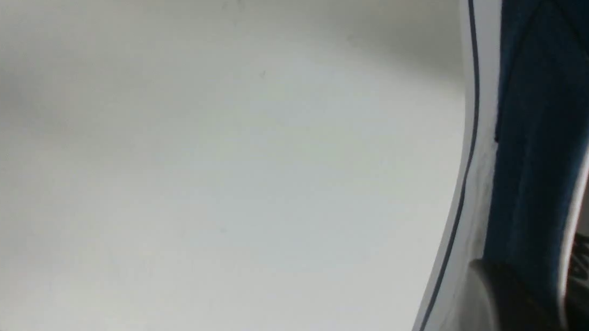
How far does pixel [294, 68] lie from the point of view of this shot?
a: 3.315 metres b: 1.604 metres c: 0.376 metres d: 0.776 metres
c
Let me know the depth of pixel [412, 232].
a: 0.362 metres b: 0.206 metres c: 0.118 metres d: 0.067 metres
a
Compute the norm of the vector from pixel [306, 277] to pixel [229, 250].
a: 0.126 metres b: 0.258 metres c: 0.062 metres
c
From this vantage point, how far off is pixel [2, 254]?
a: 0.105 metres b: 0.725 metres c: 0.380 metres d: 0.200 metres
c
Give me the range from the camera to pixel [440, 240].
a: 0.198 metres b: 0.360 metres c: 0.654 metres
b
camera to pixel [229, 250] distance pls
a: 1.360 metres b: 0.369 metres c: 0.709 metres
b
